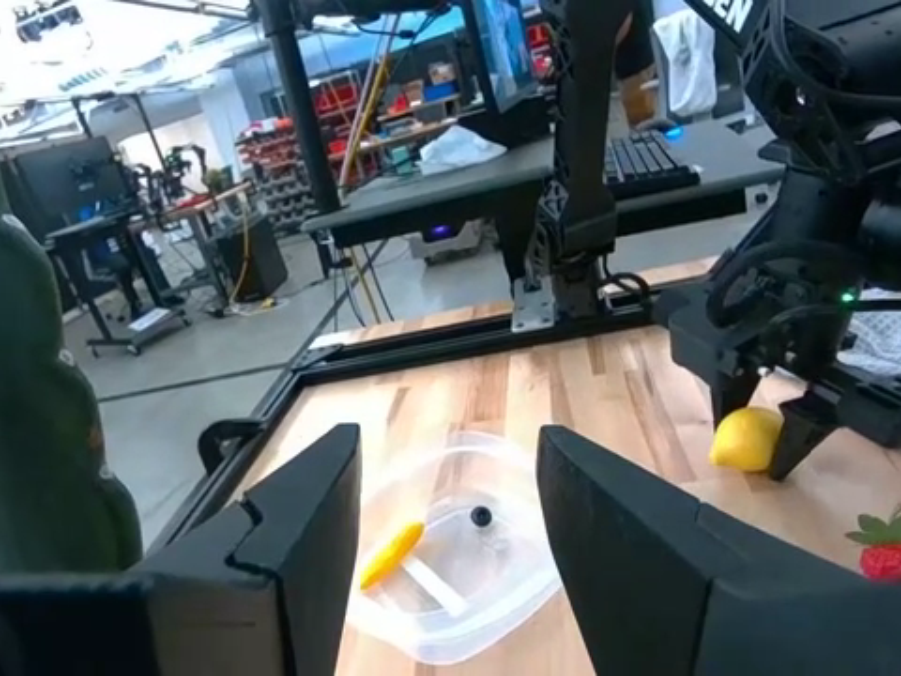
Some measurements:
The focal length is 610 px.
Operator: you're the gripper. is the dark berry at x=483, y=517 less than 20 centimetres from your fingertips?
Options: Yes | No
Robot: No
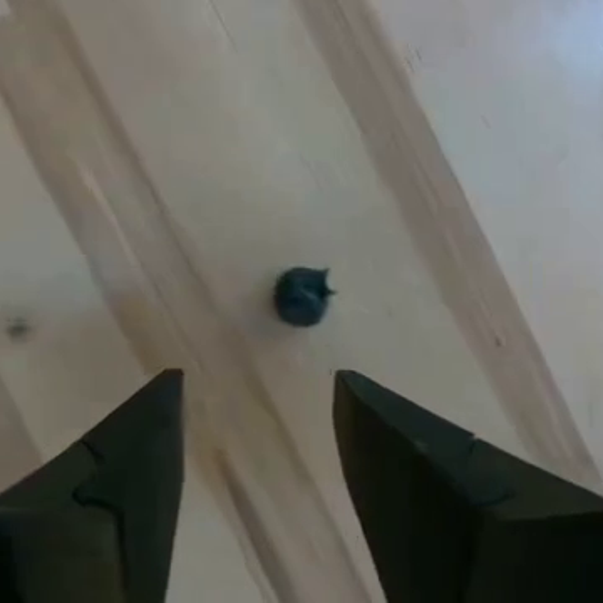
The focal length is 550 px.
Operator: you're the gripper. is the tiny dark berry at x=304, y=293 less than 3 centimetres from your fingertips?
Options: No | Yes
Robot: No
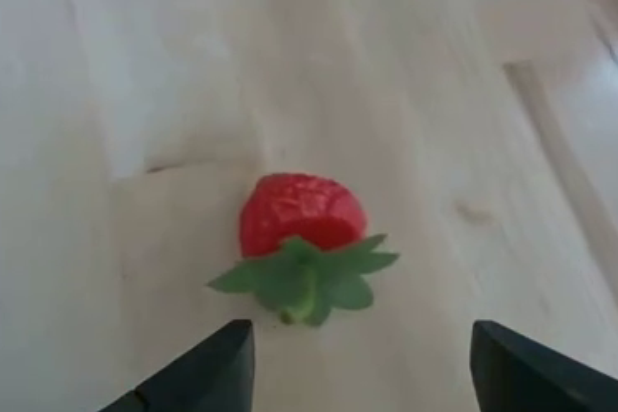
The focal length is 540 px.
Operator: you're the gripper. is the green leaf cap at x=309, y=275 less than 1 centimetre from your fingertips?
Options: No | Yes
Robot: No
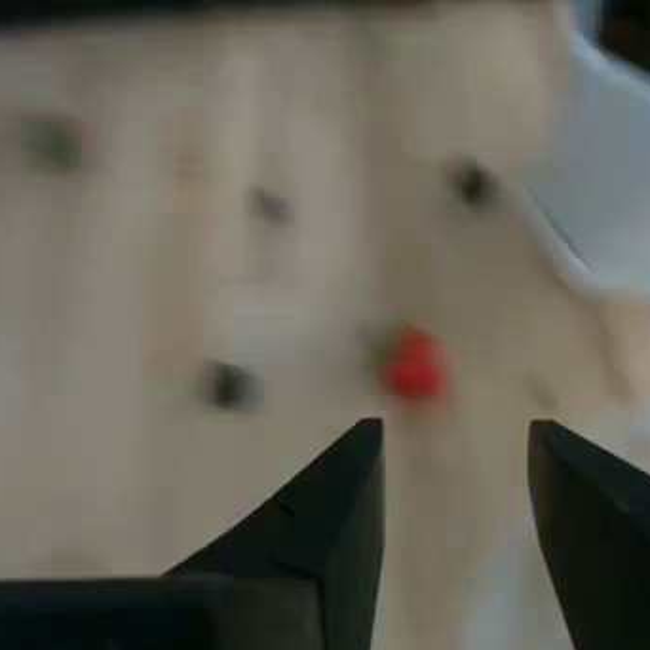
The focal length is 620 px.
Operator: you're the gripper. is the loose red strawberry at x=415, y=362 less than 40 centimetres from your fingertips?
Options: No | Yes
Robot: Yes
